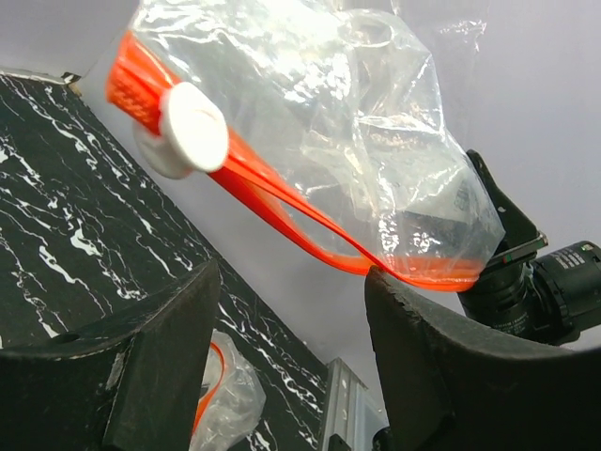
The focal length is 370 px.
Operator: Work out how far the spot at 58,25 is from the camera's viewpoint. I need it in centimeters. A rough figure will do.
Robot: 58
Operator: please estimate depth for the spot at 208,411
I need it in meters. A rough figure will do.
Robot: 0.35
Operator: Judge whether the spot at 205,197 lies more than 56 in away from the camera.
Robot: No.
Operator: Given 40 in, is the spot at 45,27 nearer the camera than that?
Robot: Yes.
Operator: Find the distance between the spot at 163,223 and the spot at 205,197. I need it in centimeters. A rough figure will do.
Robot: 13
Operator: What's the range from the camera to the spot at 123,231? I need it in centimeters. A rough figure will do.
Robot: 51
